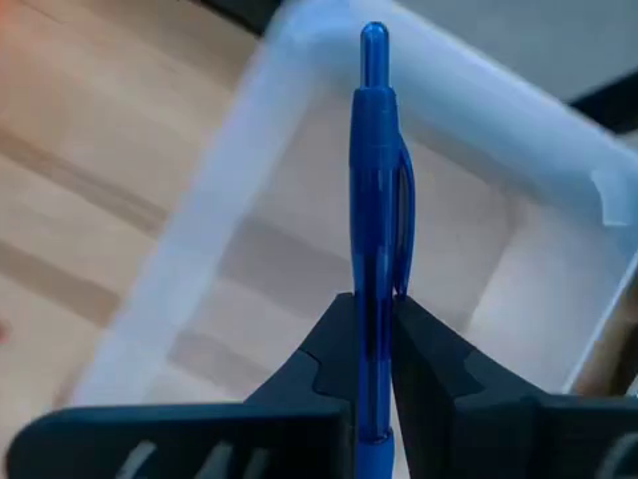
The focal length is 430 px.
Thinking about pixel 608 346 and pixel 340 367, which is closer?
pixel 340 367

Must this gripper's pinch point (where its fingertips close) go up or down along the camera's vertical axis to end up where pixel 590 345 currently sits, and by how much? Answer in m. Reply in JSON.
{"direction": "down", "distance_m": 0.026}

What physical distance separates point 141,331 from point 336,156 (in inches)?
4.37

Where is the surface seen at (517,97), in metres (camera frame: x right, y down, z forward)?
(0.086, -0.061, 0.183)

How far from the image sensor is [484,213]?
0.606 ft

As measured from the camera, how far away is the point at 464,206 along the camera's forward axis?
185mm

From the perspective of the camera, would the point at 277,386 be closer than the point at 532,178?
Yes

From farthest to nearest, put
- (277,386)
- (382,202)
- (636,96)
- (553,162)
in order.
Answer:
(553,162) > (636,96) > (382,202) > (277,386)

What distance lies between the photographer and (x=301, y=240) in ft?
0.605

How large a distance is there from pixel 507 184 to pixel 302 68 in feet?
0.333

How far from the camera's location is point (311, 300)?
18.5 centimetres

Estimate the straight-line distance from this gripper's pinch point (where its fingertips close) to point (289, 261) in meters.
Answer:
0.081

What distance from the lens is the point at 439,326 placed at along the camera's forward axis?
0.086m

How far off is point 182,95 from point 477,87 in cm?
12.7

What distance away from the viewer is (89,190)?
0.183 m

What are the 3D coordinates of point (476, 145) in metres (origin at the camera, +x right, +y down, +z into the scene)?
(0.069, -0.041, 0.185)

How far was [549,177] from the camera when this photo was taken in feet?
0.596

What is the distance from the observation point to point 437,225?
7.29 inches

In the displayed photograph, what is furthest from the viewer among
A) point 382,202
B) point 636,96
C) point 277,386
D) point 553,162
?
point 553,162

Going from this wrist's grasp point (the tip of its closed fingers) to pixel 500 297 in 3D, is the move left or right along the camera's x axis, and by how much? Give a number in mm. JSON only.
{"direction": "right", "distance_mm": 63}

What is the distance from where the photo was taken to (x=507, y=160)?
0.184 meters

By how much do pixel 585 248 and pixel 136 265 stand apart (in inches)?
7.49

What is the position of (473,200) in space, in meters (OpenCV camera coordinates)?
(0.068, -0.017, 0.185)

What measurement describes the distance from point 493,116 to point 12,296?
0.217 metres

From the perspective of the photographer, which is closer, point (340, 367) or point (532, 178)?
point (340, 367)

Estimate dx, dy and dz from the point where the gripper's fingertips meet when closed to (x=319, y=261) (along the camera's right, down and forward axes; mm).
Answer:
(-15, -9, 76)

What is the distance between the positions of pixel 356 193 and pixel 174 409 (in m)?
0.069
